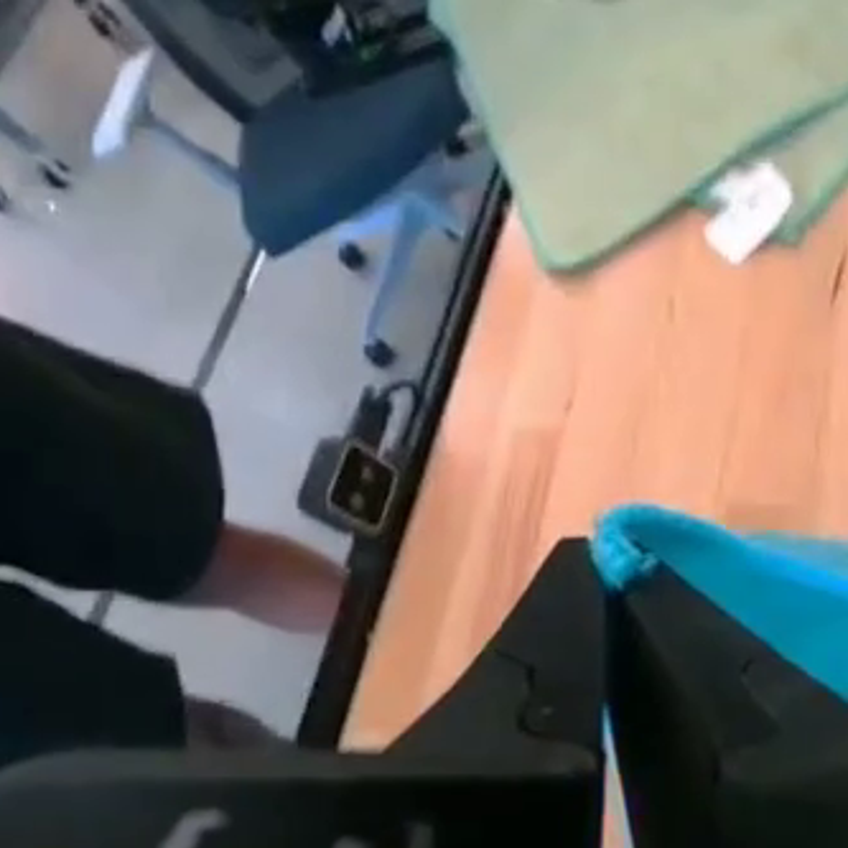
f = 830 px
Edge to edge, the small white tag located at (757, 194) spans 5 cm.
The image puts the small white tag located at (757, 194) at a depth of 46 cm.
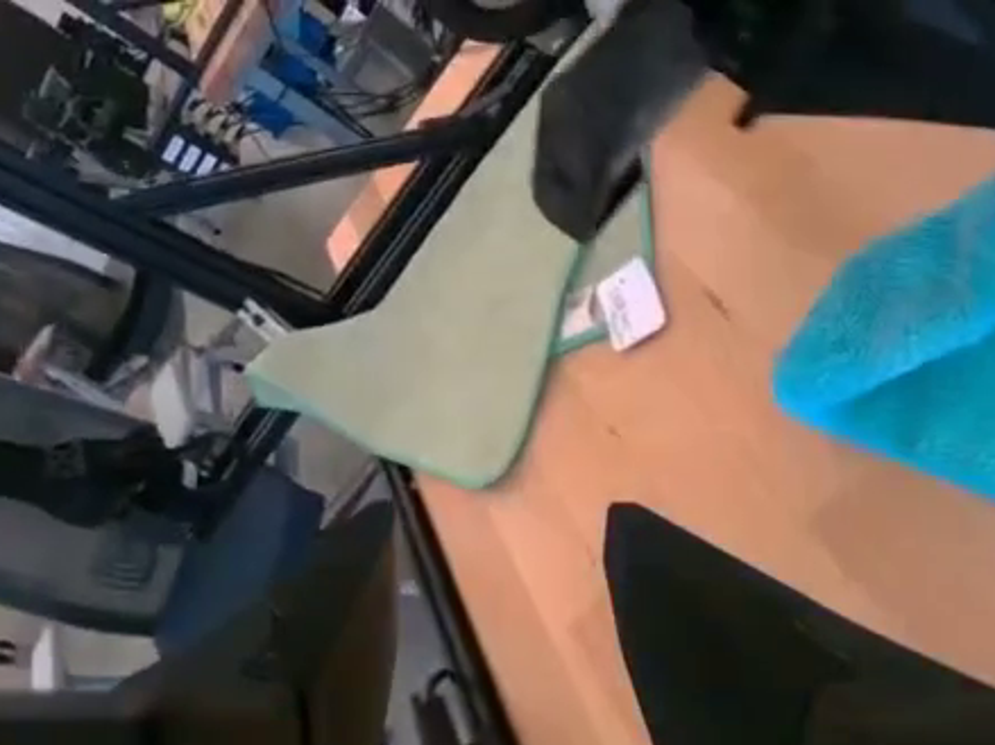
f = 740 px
The image puts the small white tag located at (628, 304) at a depth of 44 cm.
